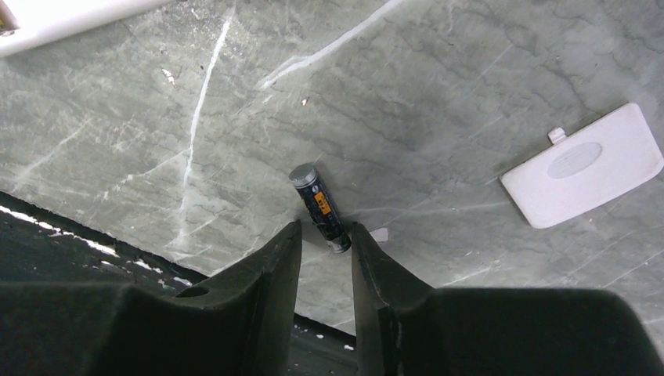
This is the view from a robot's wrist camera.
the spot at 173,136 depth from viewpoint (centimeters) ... 12.7
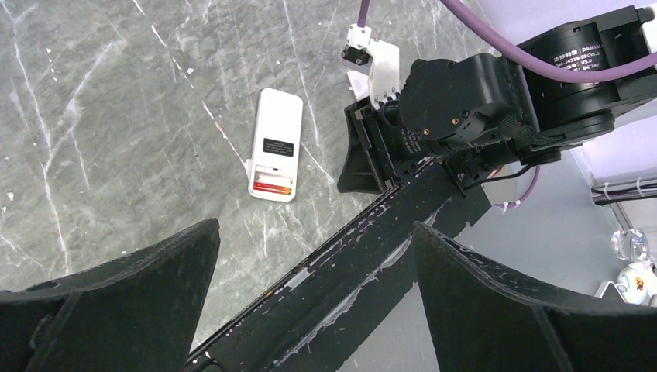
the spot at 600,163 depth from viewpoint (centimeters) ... 71.2
